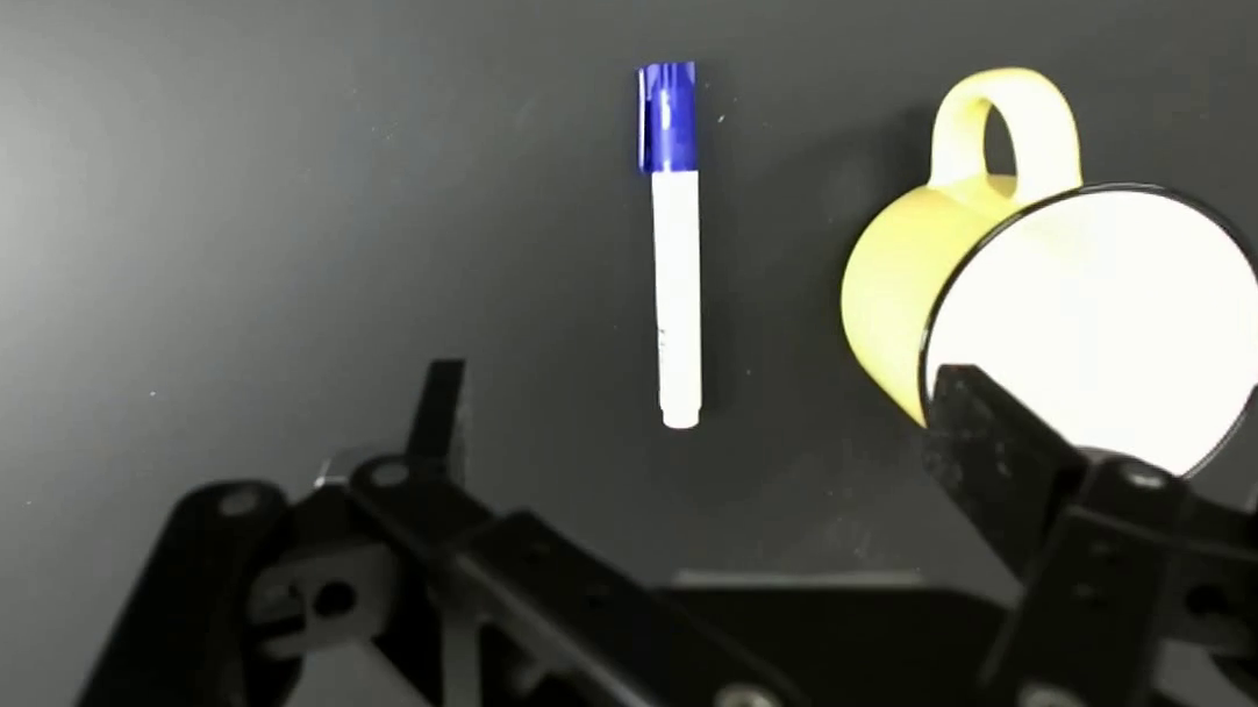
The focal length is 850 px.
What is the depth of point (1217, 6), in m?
0.297
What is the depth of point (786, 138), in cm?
30.8
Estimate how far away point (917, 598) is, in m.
0.095
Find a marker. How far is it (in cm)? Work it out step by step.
Position in the image: (665, 80)
Edges: (665, 63), (675, 428)
Apparent span = √((675 - 665)² + (428 - 63)²) = 365 px
True span ≈ 13.3 cm
Depth = focal length · true span / apparent span = 850 · 13.3 / 365 = 31.0 cm
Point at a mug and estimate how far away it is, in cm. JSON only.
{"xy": [1007, 261], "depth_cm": 23.6}
